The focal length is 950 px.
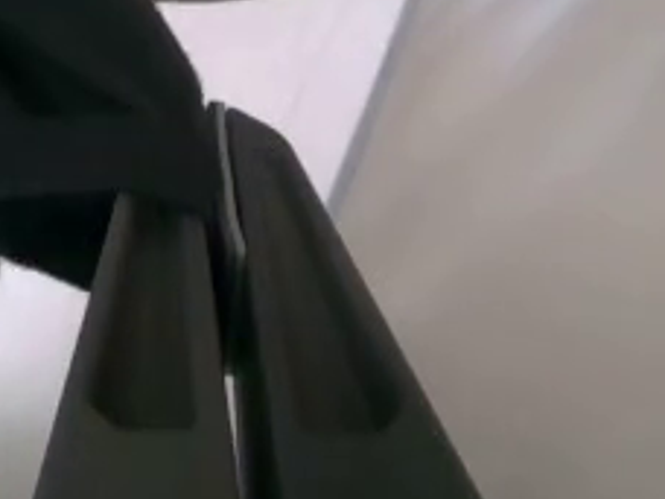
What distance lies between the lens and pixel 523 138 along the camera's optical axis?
3.997 feet

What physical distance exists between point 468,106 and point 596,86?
15.7 cm

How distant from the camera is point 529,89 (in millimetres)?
1249

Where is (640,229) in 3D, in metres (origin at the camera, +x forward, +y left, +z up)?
(1.092, -0.315, 0.025)

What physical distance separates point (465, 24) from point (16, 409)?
31.31 inches

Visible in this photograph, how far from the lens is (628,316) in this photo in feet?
3.45

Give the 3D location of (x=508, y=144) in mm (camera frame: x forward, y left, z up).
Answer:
(1225, -208, 132)

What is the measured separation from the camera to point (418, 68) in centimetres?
134.6

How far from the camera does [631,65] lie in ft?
3.92

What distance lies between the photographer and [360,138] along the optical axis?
4.370ft

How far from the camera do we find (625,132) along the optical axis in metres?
1.16

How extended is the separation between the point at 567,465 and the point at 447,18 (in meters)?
0.64

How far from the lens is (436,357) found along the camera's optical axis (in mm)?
1141

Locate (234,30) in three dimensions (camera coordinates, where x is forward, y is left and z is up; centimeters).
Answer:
(115.9, 12.2, 27.2)

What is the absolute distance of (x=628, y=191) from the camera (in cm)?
111.9

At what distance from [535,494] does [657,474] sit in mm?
115
